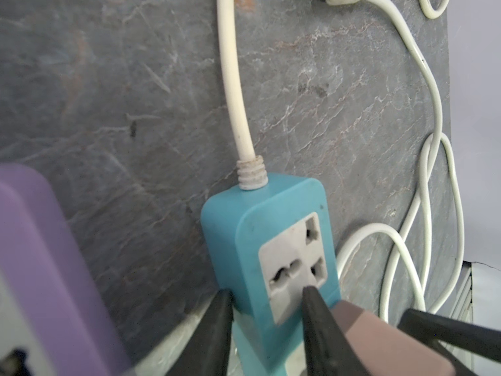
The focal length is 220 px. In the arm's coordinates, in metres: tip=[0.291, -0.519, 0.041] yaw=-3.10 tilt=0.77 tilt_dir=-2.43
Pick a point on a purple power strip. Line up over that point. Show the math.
Purple power strip: pixel (1, 213)
Spot straight below the gripper: (260, 303)
Offset right in the picture ≈ -0.069 m
Offset up in the picture ≈ 0.044 m
Picture right, in the arm's axes = (cos(yaw), sin(yaw)) = (cos(-3.10), sin(-3.10)) = (-0.999, -0.042)
Picture up, in the arm's axes = (-sin(yaw), cos(yaw)) = (0.042, -0.999)
Move = offset right * picture right + offset up * picture up = -0.069 * (-0.999, -0.042) + 0.044 * (0.042, -0.999) = (0.071, -0.041) m
Goal = tip + move = (0.291, -0.519) + (0.071, -0.041) = (0.362, -0.560) m
Distance to move = sqrt(0.071^2 + (-0.041)^2) = 0.082 m
Lined up before the move (within 0.02 m)? 0.082 >= 0.02, so no
